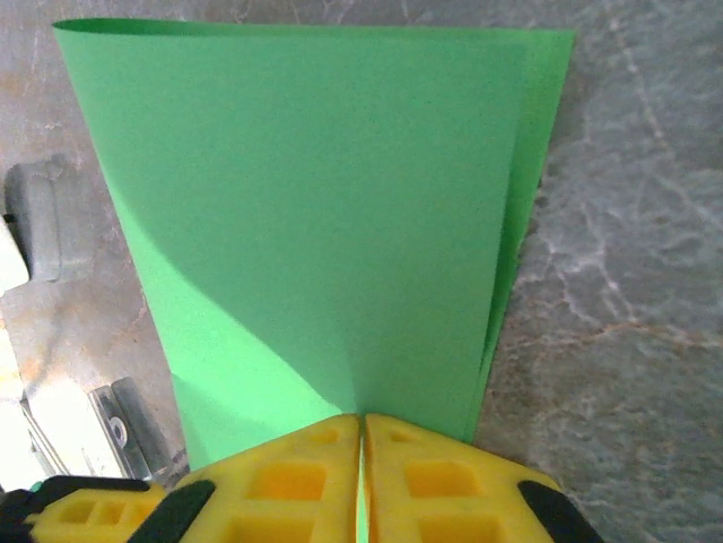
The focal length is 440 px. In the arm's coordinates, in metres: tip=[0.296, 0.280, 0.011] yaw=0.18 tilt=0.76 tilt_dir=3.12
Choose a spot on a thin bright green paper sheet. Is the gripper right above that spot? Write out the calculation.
Thin bright green paper sheet: pixel (322, 186)
Spot straight below the gripper: (368, 433)
Error right in the picture ~ -0.005 m
Error up in the picture ~ 0.052 m
Picture right, in the arm's axes = (cos(yaw), sin(yaw)) = (cos(0.18), sin(0.18)) = (0.984, 0.179)
Picture up, in the arm's axes = (-sin(yaw), cos(yaw)) = (-0.179, 0.984)
Move = error right * picture right + error up * picture up = -0.005 * (0.984, 0.179) + 0.052 * (-0.179, 0.984) = (-0.014, 0.050) m
Target = tip + move = (0.296, 0.280) + (-0.014, 0.050) = (0.282, 0.330) m
Distance to move = sqrt((-0.014)**2 + 0.050**2) = 0.052 m
Lined up (within 0.02 m)? 0.052 >= 0.02, so no
